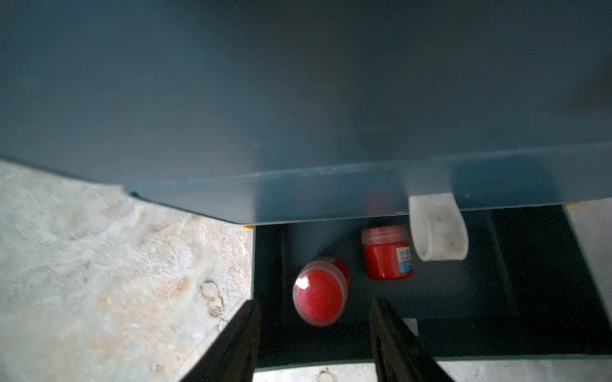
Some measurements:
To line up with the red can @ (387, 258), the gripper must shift right.
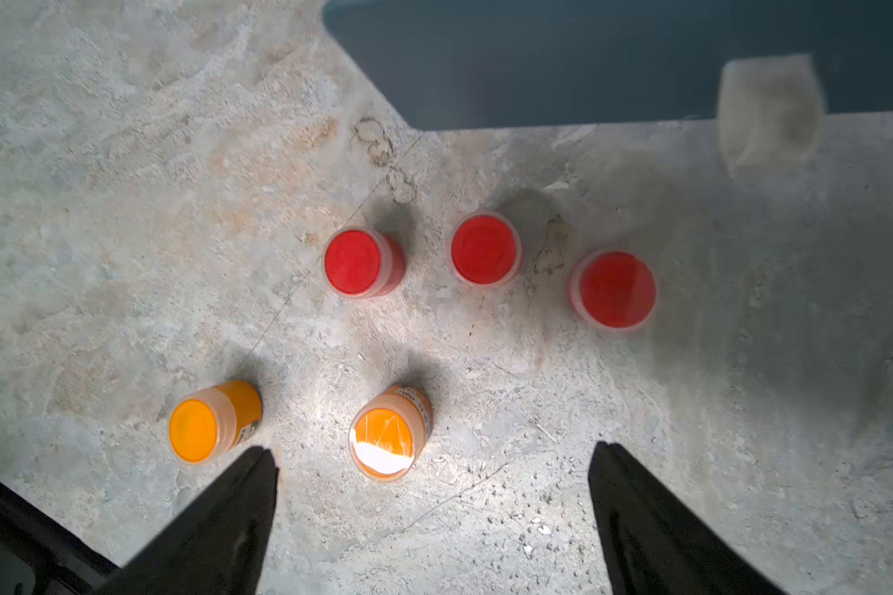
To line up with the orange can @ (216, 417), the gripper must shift left.
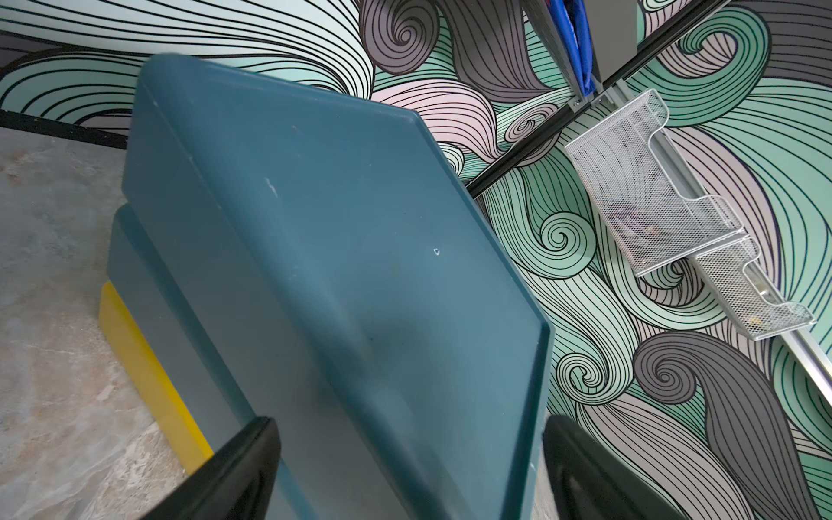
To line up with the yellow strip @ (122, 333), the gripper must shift left.
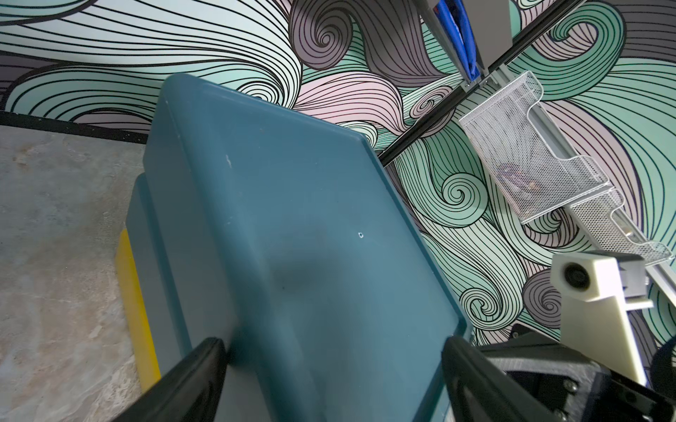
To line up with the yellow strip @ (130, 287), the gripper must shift left.
